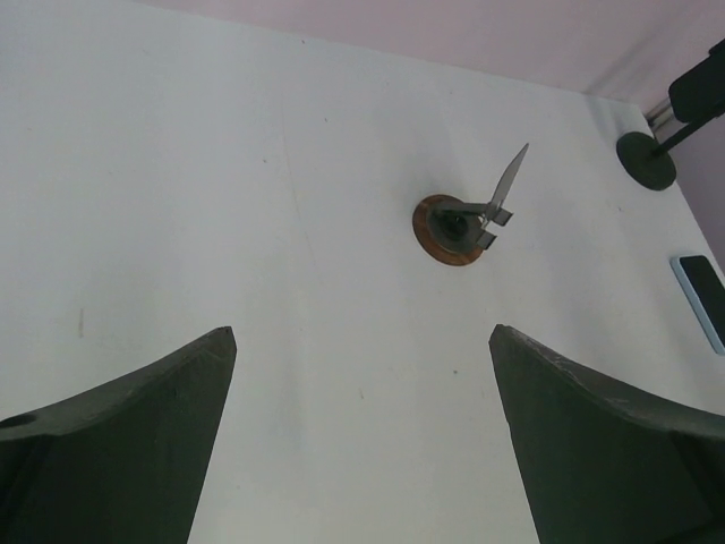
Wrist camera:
Can you tell me whether pixel x=364, y=128 or pixel x=219, y=129 is closer to the camera?
A: pixel x=219, y=129
B: pixel x=364, y=128
A
So which is further, pixel x=497, y=320 or pixel x=585, y=417?
A: pixel x=497, y=320
B: pixel x=585, y=417
A
What's the depth to pixel x=673, y=520?
A: 11 cm
B: 6 cm
C: 19 cm
B
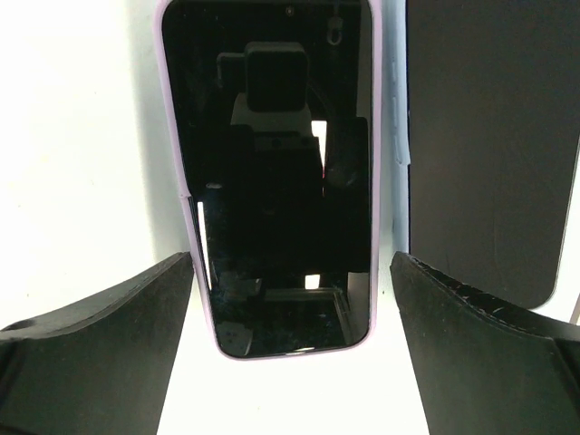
Can you tell me whether pixel x=501, y=266 or pixel x=409, y=391 is closer to the camera?
A: pixel x=409, y=391
B: pixel x=501, y=266
B
So which is further, pixel x=43, y=400 or pixel x=233, y=160?
A: pixel x=43, y=400
B: pixel x=233, y=160
B
What's the depth to pixel x=5, y=161?
A: 14 cm
B: 4 cm
C: 6 cm
D: 9 cm
A
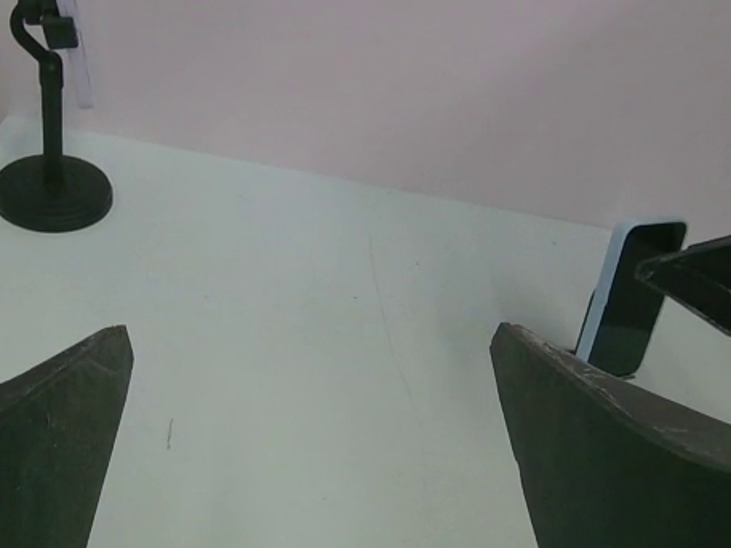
Can you tell me whether pixel x=309, y=190 or pixel x=490, y=411 is closer to the camera?
A: pixel x=309, y=190
B: pixel x=490, y=411
B
So which is further, pixel x=355, y=470 or pixel x=117, y=210?
A: pixel x=117, y=210
B: pixel x=355, y=470
A
What's the depth to pixel x=655, y=534?
A: 8 cm
B: 16 cm
A
